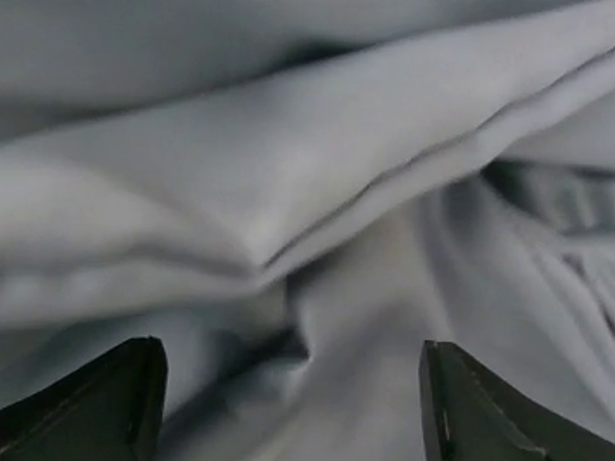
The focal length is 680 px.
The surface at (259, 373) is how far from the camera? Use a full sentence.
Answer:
Relative to the camera, the surface at (259, 373) sits at a depth of 16.4 centimeters.
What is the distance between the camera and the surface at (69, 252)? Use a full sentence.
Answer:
The surface at (69, 252) lies at roughly 12.7 centimeters from the camera.
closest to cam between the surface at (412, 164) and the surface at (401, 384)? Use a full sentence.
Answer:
Of the surface at (412, 164) and the surface at (401, 384), nearest the camera position is the surface at (412, 164).
